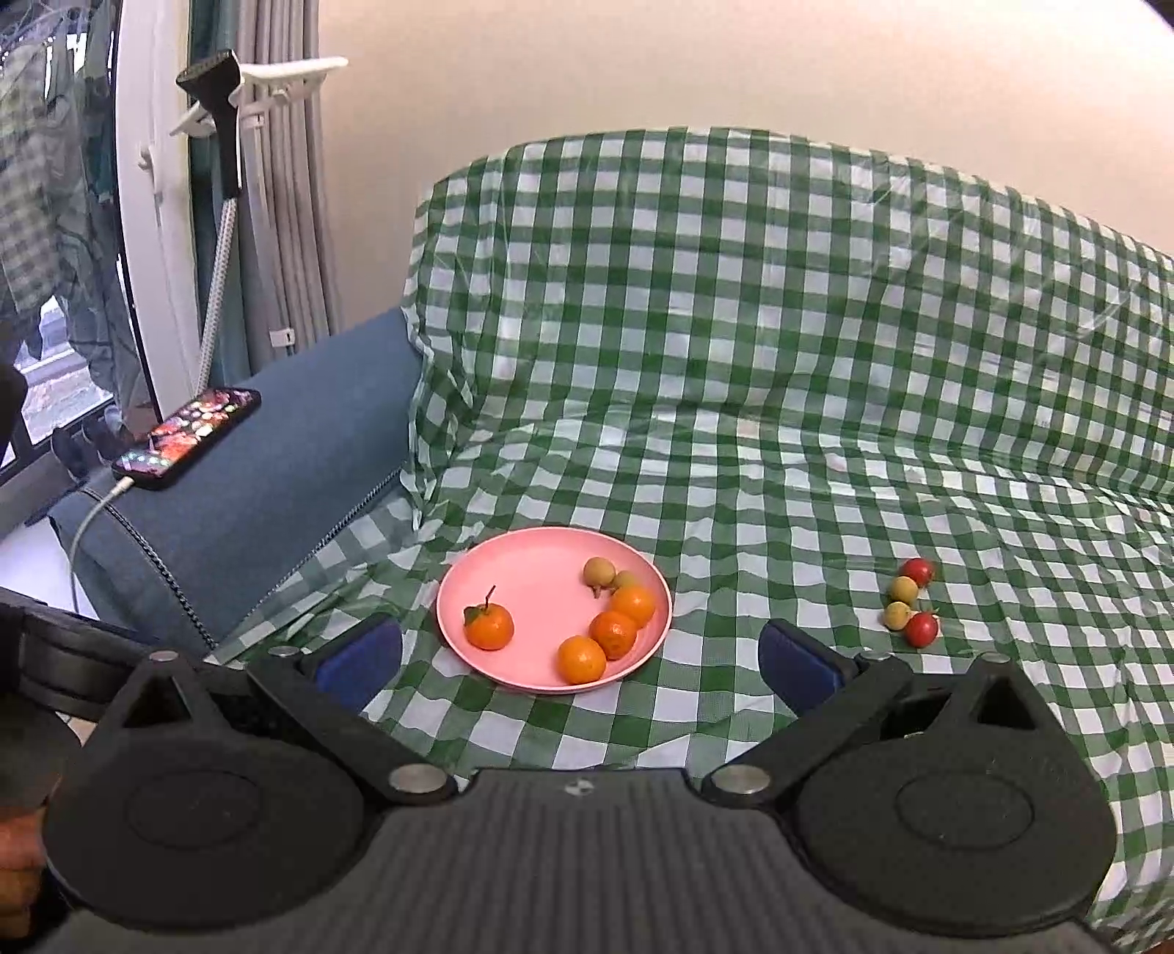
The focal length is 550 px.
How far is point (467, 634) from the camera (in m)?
0.430
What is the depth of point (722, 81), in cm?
69.7
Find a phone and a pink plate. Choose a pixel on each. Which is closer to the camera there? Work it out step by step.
Phone: pixel (210, 415), depth ≈ 42.2 cm
Pink plate: pixel (536, 564), depth ≈ 52.6 cm
Depths: 42.2 < 52.6
Closer: phone
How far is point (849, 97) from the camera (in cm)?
64.2
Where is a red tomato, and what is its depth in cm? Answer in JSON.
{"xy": [919, 571], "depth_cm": 48.6}
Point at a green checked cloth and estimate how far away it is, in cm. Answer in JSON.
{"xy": [784, 365], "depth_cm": 70.3}
